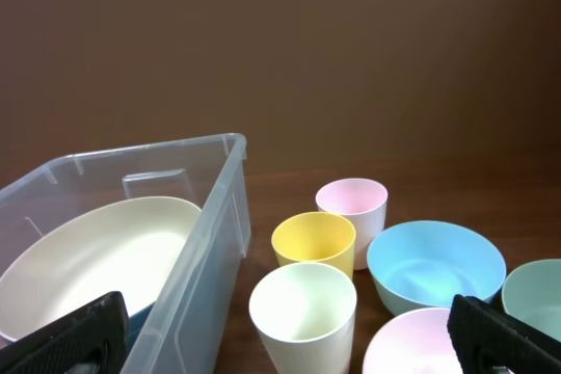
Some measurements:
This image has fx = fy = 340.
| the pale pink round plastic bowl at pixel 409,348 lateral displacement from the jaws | 8.6 cm to the right |
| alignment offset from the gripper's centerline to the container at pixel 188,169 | 15.1 cm to the left; 10.1 cm down |
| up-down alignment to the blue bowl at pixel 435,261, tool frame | 15.3 cm down |
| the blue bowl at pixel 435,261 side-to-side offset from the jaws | 14.8 cm to the right |
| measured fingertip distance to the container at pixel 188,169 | 40.0 cm |
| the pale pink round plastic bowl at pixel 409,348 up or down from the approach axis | down |
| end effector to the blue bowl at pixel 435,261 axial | 22.5 cm |
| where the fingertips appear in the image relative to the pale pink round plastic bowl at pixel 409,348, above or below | above |
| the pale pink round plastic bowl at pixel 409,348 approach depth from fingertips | 11.1 cm |
